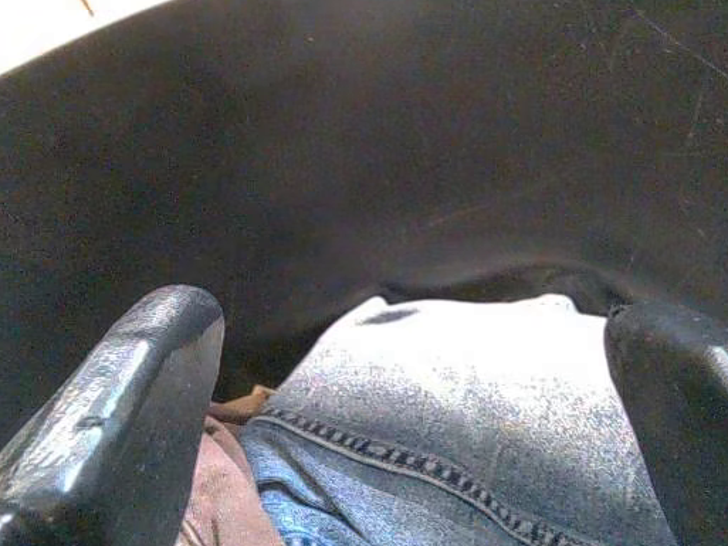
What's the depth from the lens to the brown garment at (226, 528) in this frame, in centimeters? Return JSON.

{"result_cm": 22.6}

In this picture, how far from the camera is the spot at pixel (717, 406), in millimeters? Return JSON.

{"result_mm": 73}

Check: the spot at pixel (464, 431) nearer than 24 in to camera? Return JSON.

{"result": true}

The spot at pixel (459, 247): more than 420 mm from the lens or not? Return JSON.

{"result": false}

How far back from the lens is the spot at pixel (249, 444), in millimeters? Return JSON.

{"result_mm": 266}

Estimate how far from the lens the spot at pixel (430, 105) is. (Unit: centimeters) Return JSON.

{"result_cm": 23.0}

